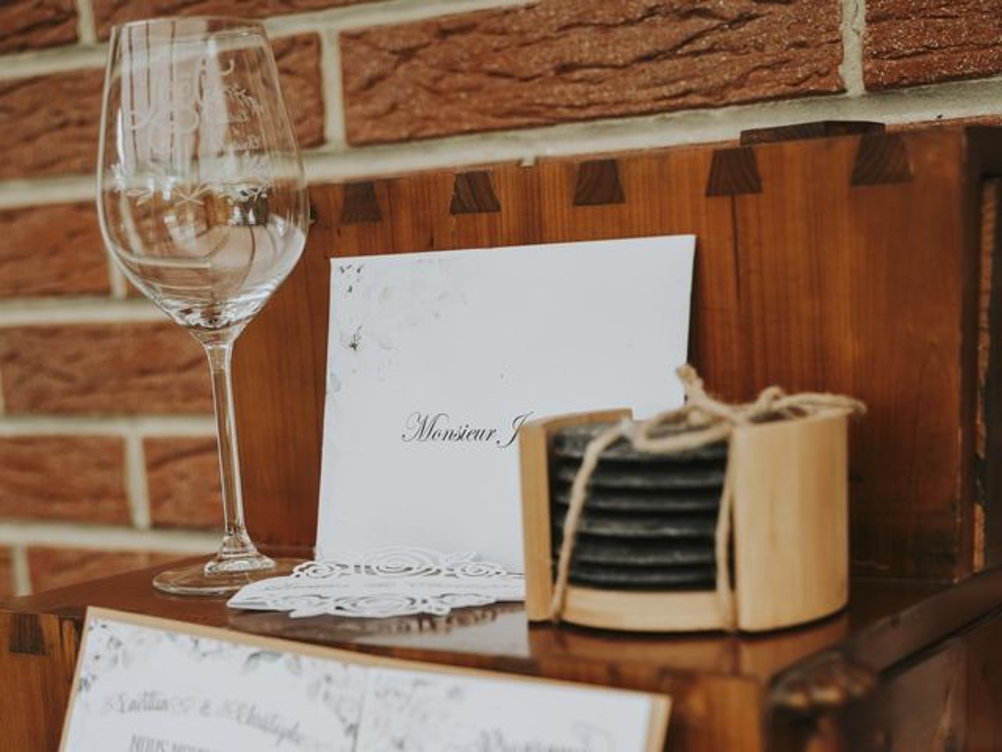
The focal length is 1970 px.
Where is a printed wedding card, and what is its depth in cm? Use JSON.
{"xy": [481, 379], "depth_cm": 83.7}
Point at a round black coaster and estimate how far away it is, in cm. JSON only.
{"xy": [645, 477], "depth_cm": 68.3}
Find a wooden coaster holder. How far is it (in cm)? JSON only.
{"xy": [760, 533], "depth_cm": 67.2}
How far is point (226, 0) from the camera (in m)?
1.093
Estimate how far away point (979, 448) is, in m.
0.759
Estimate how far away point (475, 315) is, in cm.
84.3
